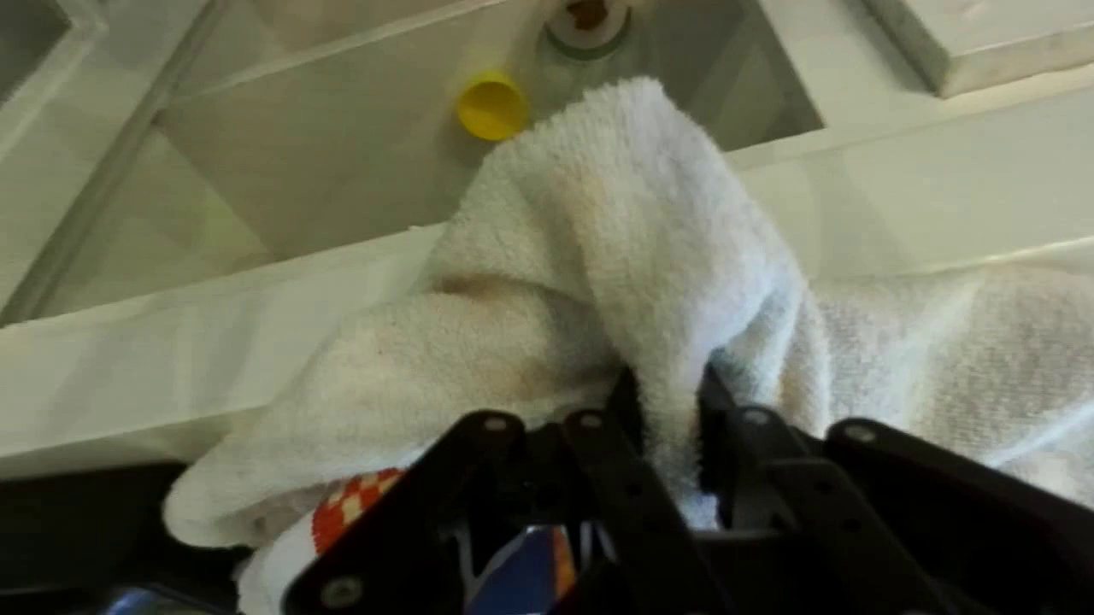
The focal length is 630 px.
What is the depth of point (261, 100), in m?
0.546
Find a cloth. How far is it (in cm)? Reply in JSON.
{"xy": [613, 263], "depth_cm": 14.5}
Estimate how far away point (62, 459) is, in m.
0.238
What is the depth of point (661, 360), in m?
0.138
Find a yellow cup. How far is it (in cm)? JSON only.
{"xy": [491, 105], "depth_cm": 54.0}
